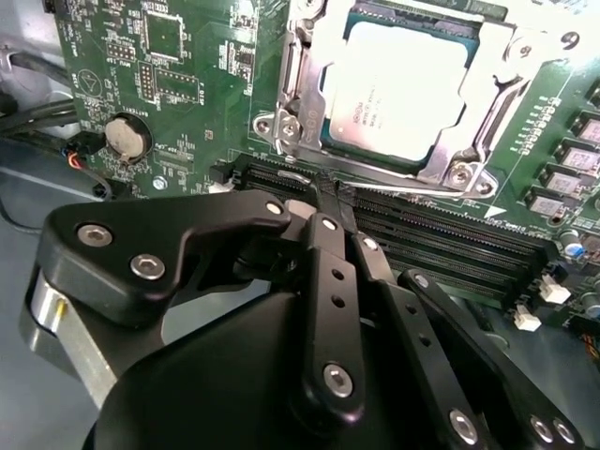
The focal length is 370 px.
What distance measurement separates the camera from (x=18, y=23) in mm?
177

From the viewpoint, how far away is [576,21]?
11.0 centimetres

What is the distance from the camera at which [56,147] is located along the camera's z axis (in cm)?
21.8

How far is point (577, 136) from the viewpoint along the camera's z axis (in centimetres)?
12.4

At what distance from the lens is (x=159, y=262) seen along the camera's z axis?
0.242 ft

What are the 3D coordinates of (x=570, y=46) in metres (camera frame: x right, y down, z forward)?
(0.084, -0.055, 0.114)

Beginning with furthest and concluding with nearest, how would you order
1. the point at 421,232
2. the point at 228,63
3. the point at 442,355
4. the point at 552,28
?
the point at 421,232, the point at 228,63, the point at 552,28, the point at 442,355

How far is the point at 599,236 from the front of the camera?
148mm

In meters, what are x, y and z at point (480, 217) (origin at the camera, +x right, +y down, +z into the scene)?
(0.078, -0.003, 0.158)

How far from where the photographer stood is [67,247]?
0.218 ft

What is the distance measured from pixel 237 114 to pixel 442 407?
13.2 centimetres

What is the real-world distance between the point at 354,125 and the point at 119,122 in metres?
0.108

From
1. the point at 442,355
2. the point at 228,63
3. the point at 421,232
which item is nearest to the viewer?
the point at 442,355

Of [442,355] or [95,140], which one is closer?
[442,355]

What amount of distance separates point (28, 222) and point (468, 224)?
20.9 centimetres

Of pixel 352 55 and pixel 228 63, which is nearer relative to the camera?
pixel 352 55

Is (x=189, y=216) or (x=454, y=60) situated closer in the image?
(x=189, y=216)

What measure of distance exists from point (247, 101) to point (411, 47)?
6.8cm

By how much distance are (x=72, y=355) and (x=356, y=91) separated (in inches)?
4.51

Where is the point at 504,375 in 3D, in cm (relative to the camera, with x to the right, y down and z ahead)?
(4.9, 3.6, 8.7)

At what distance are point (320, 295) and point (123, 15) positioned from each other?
139mm

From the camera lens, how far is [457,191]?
5.94 inches

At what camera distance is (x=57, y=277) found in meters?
0.068
